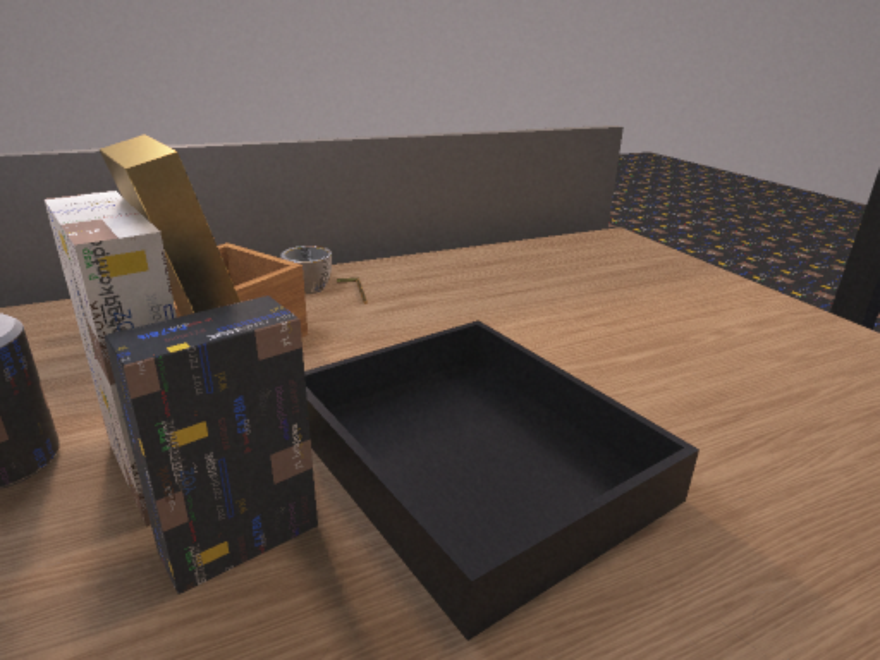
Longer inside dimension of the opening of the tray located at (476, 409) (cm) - 23.2 cm
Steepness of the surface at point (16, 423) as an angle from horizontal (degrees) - 90 degrees
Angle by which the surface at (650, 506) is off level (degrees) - 90 degrees
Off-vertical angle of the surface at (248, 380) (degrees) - 0 degrees
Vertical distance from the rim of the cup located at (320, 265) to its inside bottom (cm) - 4.0 cm
